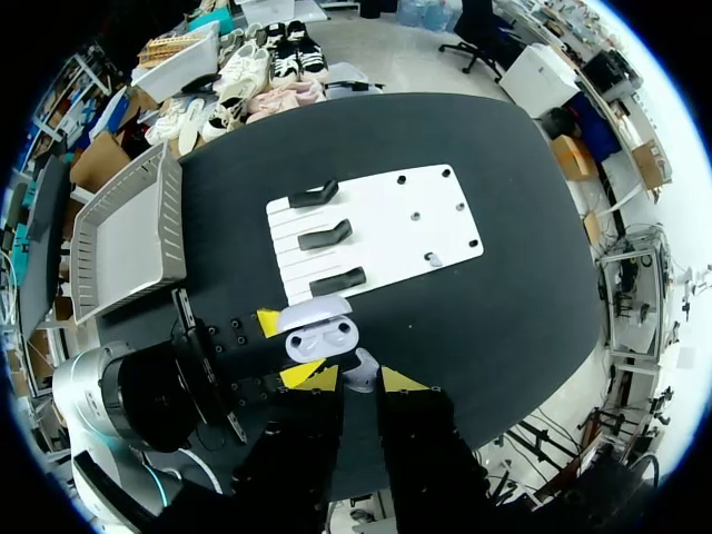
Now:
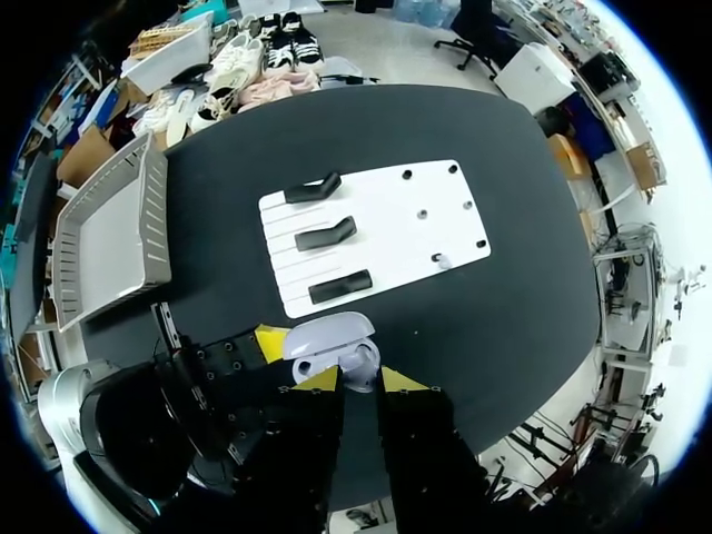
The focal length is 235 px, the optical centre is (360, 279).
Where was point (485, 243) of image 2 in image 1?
[478, 242]
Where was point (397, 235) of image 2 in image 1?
[392, 236]
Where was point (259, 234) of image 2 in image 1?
[267, 235]
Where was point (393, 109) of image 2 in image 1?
[390, 118]
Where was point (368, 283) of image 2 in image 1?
[362, 278]
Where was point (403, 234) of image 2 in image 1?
[397, 235]
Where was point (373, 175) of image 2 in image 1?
[369, 181]
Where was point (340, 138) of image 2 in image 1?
[340, 147]
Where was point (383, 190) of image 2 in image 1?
[378, 195]
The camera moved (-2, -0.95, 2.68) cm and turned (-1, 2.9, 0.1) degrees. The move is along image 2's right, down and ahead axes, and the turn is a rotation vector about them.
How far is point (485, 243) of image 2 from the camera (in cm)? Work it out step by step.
Same point in image 1: (478, 242)
Lens distortion: too large to triangulate
Depth by eye ≈ 30.4 cm
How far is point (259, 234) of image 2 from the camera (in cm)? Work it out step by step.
Same point in image 1: (267, 235)
Lens distortion: too large to triangulate
Depth by eye ≈ 27.8 cm
